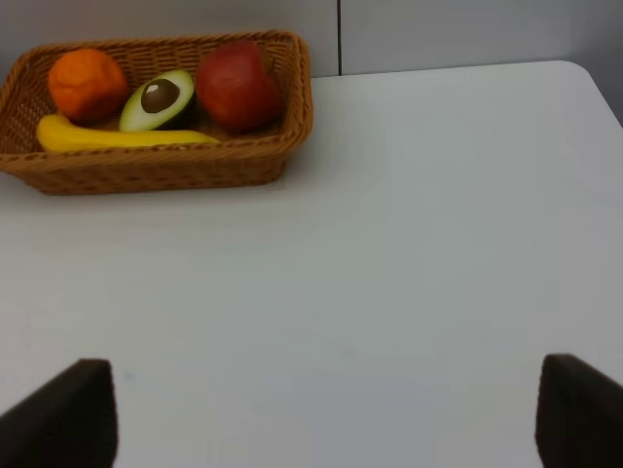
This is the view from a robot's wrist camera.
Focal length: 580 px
Prompt: What's the grasp width for the red apple @ x=237, y=80 (centimeters)? Round it.
Response: 7 cm

Prompt: How long would a straight line from the red apple @ x=237, y=80 to the banana @ x=59, y=136 be (centimeters)? Round it.
Response: 17 cm

